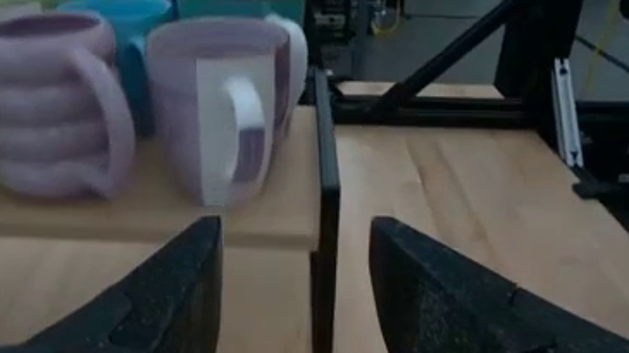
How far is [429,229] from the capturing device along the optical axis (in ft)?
1.985

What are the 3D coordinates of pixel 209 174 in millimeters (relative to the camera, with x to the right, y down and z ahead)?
(-63, -1, 329)

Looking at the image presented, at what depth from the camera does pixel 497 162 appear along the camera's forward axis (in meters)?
0.752

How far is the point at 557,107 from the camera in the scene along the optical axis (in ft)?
2.583

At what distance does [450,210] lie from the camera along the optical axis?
638 millimetres

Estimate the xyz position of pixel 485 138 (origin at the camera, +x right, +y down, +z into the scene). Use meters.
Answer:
(0.238, -0.055, 0.816)

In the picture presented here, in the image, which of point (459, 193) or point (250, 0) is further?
point (459, 193)

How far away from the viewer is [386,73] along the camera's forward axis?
12.541ft

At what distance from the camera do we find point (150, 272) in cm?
7.6

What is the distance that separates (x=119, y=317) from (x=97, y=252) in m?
0.510

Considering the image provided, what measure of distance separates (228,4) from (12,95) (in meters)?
0.147

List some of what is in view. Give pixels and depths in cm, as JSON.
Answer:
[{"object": "shelf", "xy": [133, 204], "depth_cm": 34.8}]

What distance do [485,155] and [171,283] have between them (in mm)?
734

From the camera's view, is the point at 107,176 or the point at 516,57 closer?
the point at 107,176

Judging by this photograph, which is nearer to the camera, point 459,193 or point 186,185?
point 186,185

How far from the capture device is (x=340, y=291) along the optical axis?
51.0cm

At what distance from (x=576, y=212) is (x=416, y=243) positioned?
61.8 centimetres

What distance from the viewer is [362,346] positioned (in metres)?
0.454
